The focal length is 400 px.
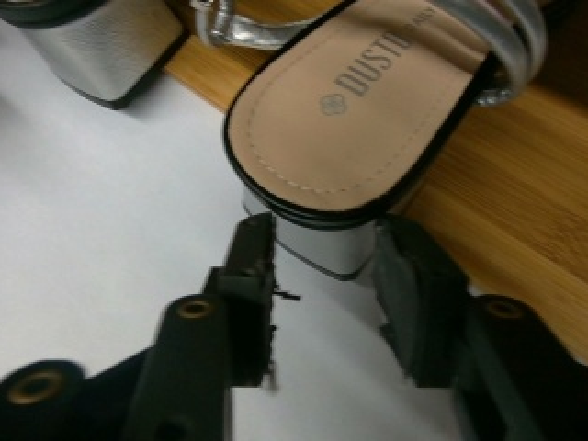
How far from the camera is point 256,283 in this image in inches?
2.75

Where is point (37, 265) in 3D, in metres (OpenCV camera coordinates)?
(-0.109, 0.019, 0.168)

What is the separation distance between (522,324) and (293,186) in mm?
46

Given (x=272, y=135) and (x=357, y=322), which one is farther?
(x=357, y=322)

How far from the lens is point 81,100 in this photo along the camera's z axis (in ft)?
0.62

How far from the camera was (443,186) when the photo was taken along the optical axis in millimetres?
149

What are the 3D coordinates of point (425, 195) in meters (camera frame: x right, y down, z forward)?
(0.048, -0.009, 0.147)

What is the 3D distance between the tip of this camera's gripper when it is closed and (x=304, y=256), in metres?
0.03

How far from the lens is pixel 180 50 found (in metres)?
0.18

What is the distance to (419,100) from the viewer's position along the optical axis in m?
0.09

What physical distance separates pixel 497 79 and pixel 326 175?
0.178ft

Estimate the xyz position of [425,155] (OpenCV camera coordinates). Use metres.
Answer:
(0.027, -0.014, 0.083)

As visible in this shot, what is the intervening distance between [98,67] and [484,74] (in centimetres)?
13.2

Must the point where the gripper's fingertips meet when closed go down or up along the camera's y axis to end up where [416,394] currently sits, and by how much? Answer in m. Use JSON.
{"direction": "down", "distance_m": 0.054}

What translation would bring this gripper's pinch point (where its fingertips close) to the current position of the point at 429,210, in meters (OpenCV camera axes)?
(0.041, -0.010, 0.033)

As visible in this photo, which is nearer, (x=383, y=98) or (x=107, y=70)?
(x=383, y=98)

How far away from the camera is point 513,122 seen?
6.11 inches

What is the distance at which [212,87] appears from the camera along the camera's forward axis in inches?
6.81

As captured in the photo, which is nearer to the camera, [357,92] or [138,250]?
[357,92]

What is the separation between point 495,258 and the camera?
0.453ft

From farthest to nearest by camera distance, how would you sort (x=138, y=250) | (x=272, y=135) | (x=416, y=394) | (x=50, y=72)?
(x=50, y=72)
(x=138, y=250)
(x=416, y=394)
(x=272, y=135)

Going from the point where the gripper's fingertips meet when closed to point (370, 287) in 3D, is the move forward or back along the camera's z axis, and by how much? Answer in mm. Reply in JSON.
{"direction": "forward", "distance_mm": 37}

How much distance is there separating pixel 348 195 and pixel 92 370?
13.2 cm

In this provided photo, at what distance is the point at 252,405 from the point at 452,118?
0.12m

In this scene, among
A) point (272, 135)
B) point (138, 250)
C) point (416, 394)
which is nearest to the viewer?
point (272, 135)

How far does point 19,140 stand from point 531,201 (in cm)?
22.3

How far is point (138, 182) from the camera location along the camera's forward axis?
0.17 metres
